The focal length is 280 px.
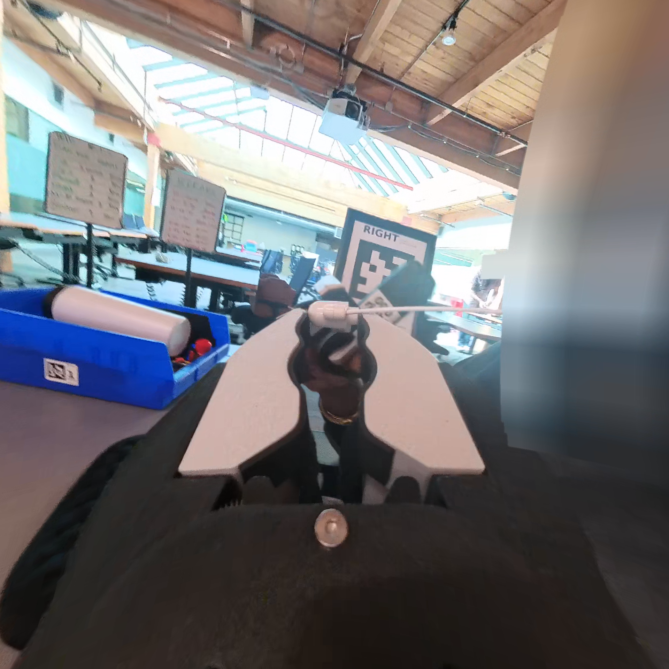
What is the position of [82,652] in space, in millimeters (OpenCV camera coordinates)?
(-34, 42, 37)

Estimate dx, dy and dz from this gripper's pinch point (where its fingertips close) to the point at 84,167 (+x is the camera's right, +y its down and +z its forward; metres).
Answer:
(-1.039, -0.683, 1.023)

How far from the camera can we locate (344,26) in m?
3.038

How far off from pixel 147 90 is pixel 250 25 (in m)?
3.052

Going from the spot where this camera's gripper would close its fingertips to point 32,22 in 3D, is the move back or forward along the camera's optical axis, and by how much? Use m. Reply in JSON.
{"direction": "forward", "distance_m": 3.619}

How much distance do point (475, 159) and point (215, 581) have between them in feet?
18.166

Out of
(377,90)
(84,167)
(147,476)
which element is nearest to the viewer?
(147,476)

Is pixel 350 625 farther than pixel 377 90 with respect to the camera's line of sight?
No

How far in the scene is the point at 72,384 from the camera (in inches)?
14.80

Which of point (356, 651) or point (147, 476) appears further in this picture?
point (147, 476)

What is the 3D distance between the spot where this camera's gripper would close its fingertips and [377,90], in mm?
4859

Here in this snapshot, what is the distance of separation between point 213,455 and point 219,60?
188.08 inches

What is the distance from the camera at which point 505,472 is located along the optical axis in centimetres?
6.2

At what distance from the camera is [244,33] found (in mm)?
3068

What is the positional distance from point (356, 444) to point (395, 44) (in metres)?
4.380

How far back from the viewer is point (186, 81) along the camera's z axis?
4633 mm

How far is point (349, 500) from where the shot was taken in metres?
0.328

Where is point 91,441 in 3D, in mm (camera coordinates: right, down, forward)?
(-268, 118, 310)

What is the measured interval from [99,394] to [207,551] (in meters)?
0.450

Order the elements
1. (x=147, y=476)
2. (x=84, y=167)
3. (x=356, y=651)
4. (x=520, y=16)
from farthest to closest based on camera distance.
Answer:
1. (x=520, y=16)
2. (x=84, y=167)
3. (x=147, y=476)
4. (x=356, y=651)

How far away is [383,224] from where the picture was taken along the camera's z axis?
0.711 m

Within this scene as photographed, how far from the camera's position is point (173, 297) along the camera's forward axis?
3.313 metres

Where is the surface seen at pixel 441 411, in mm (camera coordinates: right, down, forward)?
(29, 21, 76)

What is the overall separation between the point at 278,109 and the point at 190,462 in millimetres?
6204

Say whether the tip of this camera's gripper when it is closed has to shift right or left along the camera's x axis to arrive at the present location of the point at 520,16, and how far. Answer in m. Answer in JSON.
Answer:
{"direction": "right", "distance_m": 1.657}

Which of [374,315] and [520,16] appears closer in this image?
[374,315]

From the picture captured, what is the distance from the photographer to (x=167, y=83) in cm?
472.6
